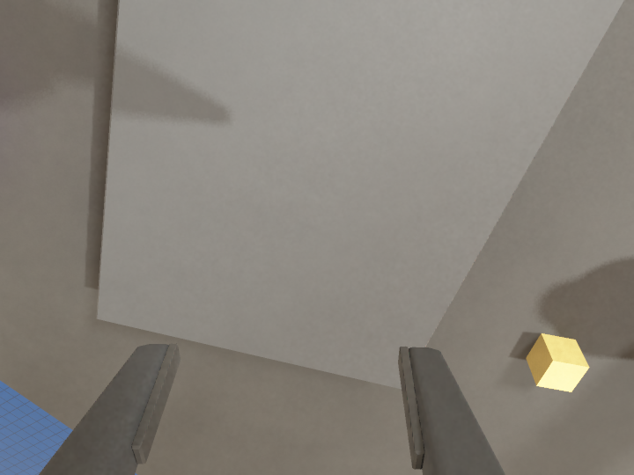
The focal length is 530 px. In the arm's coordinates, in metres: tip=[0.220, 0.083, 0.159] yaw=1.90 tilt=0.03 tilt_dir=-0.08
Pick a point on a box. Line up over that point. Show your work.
Box: at (322, 164)
Going straight down, the gripper lands at: (312, 151)
Offset right in the image: about 0.004 m
Offset up in the image: about -0.006 m
Image right, in the arm's axes = (cos(yaw), sin(yaw)) = (cos(1.90), sin(1.90)) = (-0.323, 0.946)
Image up, in the arm's axes = (-sin(yaw), cos(yaw)) = (-0.946, -0.323)
Move = offset right * image right + offset up * image up = 0.004 * (-0.323, 0.946) + (-0.006) * (-0.946, -0.323) = (0.004, 0.006) m
Target = tip + move = (0.220, 0.083) + (0.004, 0.006) = (0.224, 0.089) m
Distance to move = sqrt(0.004^2 + 0.006^2) = 0.007 m
Already lined up (within 0.02 m)? 0.007 < 0.02, so yes
